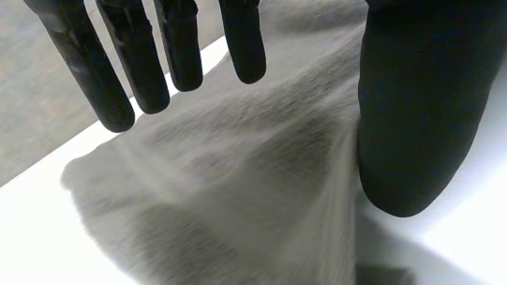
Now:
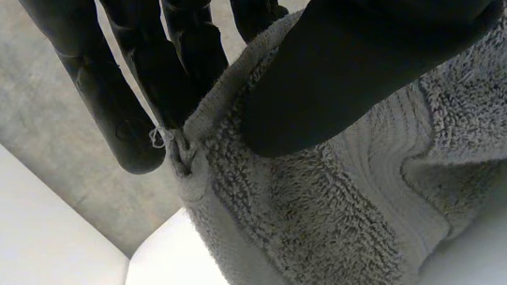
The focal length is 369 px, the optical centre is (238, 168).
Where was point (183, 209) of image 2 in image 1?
[4, 187]
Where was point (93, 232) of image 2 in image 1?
out of view
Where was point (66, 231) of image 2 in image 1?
out of view
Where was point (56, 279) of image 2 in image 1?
out of view
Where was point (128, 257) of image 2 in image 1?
out of view
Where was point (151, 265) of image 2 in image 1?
out of view
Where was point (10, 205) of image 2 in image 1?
out of view
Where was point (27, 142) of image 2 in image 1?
out of view
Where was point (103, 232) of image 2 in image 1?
out of view
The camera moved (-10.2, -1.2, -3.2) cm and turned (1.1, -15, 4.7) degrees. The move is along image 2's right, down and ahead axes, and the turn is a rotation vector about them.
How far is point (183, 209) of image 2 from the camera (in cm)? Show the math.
Match in image 1: (4, 187)
Lens distortion: small
Without the rotation = (4, 187) rotated by (-1.1, 15, -4.7) degrees = (124, 205)
Disparity in x = 124 - 183 = -59 px
Pixels from centre = 124 - 238 = -114 px
Depth = (focal length · move right - pixels from centre · move ahead) / disparity = (369 · (-10.2) - (-114) · (-3.2)) / (-59) = (-3763.8 - 364.8) / (-59) = -4128.6 / (-59) = 70.0 cm
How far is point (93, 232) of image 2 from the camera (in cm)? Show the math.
Match in image 1: out of view, so can't triangulate
Depth ≈ 66.2 cm
